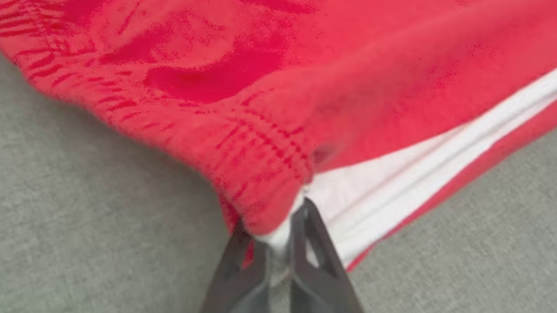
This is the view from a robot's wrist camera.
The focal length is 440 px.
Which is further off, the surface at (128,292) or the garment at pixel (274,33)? The garment at pixel (274,33).
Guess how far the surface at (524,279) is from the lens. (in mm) 162 mm.
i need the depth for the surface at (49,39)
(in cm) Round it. 15 cm.
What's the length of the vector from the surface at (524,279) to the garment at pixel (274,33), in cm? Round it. 13 cm.
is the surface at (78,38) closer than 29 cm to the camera Yes.
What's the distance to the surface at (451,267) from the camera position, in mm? 154 mm.
